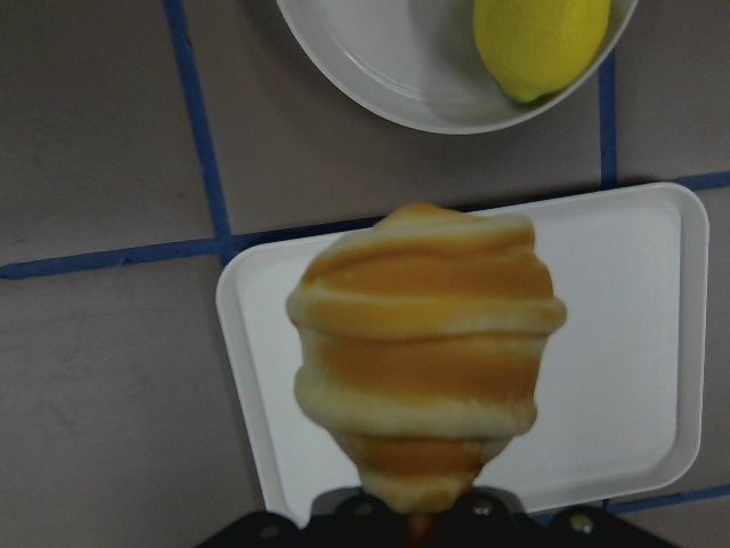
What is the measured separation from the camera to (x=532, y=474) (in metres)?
0.38

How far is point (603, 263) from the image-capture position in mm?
338

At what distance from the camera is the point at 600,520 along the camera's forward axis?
0.345ft

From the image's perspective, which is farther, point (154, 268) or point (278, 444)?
point (278, 444)

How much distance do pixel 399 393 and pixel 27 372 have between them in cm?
31.9

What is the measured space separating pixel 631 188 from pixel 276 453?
28.2cm

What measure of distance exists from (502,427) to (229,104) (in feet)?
0.83

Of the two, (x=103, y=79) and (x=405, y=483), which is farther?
(x=103, y=79)

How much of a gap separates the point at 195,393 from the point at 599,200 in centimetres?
28.2

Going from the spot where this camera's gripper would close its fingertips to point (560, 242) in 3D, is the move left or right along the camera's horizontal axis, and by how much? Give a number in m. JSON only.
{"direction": "right", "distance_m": 0.109}

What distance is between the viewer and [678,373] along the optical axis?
14.31 inches

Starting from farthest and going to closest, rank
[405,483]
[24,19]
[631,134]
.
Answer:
[631,134] > [24,19] > [405,483]

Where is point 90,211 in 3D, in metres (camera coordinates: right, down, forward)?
(-0.161, -0.036, 0.308)

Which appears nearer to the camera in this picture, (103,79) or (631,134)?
(103,79)

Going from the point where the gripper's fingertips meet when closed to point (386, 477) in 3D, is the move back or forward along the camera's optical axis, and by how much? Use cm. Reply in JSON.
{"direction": "back", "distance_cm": 5.0}

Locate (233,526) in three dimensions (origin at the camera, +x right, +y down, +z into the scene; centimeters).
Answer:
(-2.7, 5.1, 10.8)

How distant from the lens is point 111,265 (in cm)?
31.8

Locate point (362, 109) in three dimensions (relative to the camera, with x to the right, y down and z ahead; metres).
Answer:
(-0.003, -0.094, 0.304)

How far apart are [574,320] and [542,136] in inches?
4.76

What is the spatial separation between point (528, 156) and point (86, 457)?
344mm

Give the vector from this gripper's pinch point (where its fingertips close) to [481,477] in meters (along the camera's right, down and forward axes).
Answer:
(0.069, 0.086, 0.214)

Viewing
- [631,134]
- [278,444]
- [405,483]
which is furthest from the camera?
[278,444]

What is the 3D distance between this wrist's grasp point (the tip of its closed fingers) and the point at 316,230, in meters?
0.19

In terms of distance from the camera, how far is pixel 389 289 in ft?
0.35

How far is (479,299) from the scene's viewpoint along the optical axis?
0.11m

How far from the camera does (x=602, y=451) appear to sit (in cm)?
37.7

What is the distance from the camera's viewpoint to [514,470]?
1.235 ft
